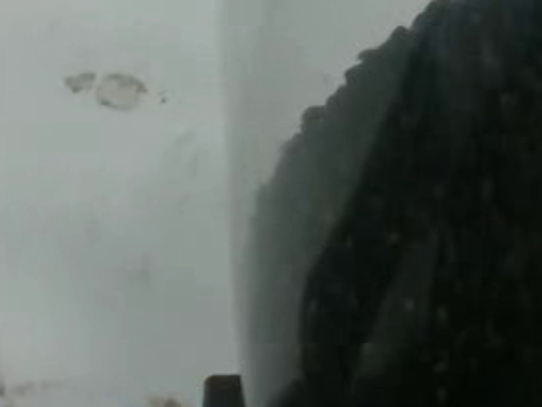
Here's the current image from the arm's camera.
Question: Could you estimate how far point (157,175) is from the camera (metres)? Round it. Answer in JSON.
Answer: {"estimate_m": 0.28}

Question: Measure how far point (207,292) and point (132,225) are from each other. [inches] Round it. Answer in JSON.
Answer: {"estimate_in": 1}

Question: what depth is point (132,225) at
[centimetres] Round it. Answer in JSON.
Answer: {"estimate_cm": 27}

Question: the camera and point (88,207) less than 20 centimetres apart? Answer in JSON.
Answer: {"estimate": false}

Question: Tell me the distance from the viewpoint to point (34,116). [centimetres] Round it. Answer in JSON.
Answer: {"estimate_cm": 29}

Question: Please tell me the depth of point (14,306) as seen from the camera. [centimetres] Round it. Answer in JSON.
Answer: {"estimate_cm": 25}

